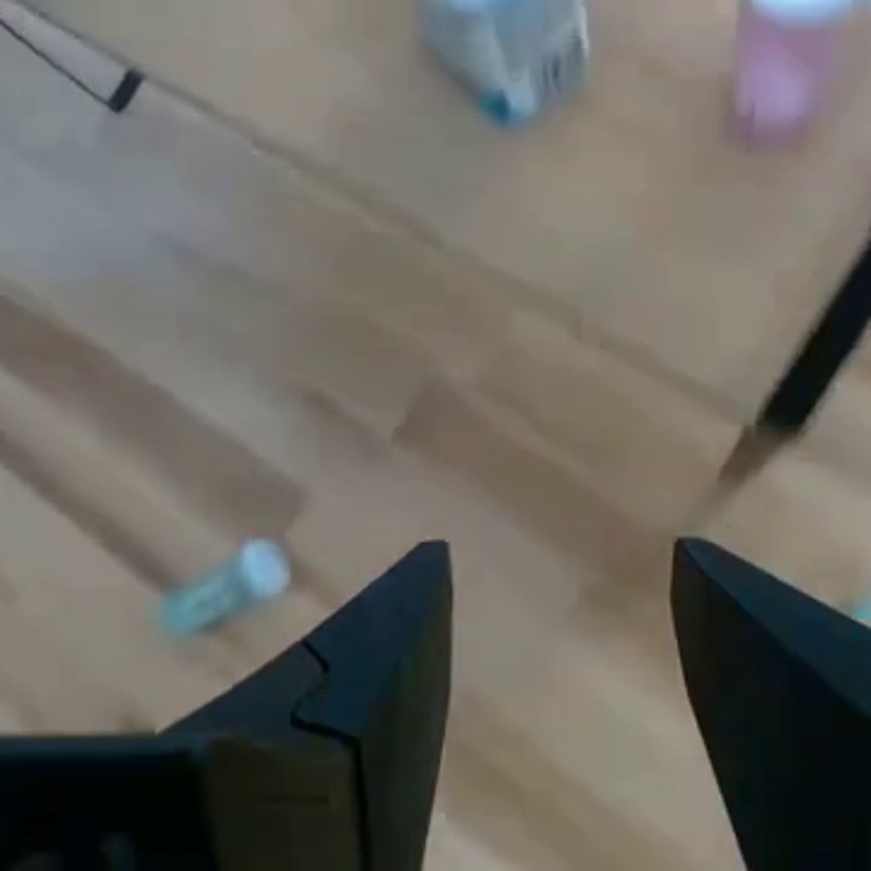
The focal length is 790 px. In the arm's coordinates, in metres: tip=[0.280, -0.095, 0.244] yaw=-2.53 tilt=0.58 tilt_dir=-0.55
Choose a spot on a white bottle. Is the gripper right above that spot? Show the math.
White bottle: at (514, 47)
Spot straight below the gripper: (670, 569)
Offset right in the image ≈ -0.025 m
Offset up in the image ≈ 0.132 m
Image right, in the arm's axes = (cos(yaw), sin(yaw)) = (cos(-2.53), sin(-2.53)) = (-0.819, -0.574)
Image up, in the arm's axes = (-sin(yaw), cos(yaw)) = (0.574, -0.819)
Move = offset right × image right + offset up × image up = -0.025 × (-0.819, -0.574) + 0.132 × (0.574, -0.819) = (0.096, -0.094) m
Goal = tip + move = (0.280, -0.095) + (0.096, -0.094) = (0.376, -0.189) m
Length of the move = √(0.096² + (-0.094)²) = 0.134 m
Lined up (within 0.02 m)? 0.134 ≥ 0.02, so no
